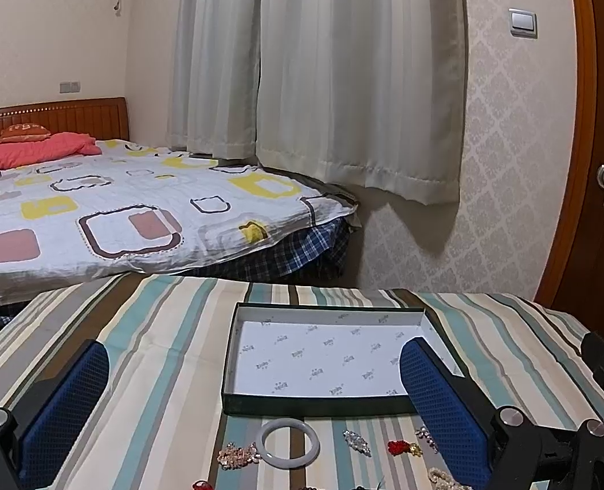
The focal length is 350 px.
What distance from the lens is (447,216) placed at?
3.580 ft

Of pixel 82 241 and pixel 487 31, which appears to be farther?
pixel 487 31

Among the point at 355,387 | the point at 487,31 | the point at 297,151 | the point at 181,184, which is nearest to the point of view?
the point at 355,387

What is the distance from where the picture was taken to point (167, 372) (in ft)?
1.401

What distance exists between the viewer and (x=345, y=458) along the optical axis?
0.337 metres

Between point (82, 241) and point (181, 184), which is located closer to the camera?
point (82, 241)

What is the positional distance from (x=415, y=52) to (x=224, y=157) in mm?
967

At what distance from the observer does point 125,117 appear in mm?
2503

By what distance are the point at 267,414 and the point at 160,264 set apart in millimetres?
520

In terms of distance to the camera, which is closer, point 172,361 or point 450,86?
point 172,361

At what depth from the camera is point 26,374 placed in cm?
35.4

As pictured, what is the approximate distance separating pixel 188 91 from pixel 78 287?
1465mm

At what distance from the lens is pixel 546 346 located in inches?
21.72

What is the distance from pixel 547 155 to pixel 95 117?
2850 millimetres

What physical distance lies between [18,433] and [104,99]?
2.970 meters

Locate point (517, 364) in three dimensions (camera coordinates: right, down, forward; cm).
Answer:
(38.0, 20.2, 50.3)

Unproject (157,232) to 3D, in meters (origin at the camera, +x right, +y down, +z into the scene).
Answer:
(-0.371, -0.034, 0.860)

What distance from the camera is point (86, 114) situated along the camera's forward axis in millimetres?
2225

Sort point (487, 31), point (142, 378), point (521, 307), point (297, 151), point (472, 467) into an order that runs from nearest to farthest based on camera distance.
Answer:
point (472, 467)
point (142, 378)
point (521, 307)
point (487, 31)
point (297, 151)

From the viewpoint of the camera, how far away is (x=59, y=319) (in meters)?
0.486

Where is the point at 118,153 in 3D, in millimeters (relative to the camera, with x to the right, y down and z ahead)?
(-1150, -592, 1969)

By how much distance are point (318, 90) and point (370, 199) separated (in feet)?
1.422

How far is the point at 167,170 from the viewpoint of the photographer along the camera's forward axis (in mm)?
1449
